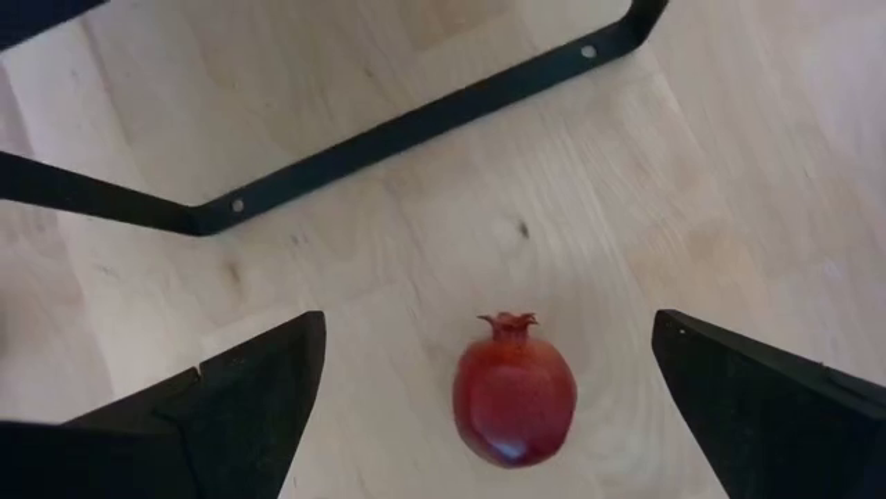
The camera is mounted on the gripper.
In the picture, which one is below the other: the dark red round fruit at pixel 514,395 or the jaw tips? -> The dark red round fruit at pixel 514,395.
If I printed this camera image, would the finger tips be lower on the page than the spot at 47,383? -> No.
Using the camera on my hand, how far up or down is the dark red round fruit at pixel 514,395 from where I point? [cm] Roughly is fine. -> 4 centimeters down.
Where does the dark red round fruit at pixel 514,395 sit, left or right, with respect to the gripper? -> Right.
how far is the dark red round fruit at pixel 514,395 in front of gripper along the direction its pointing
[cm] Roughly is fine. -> 3 centimeters.
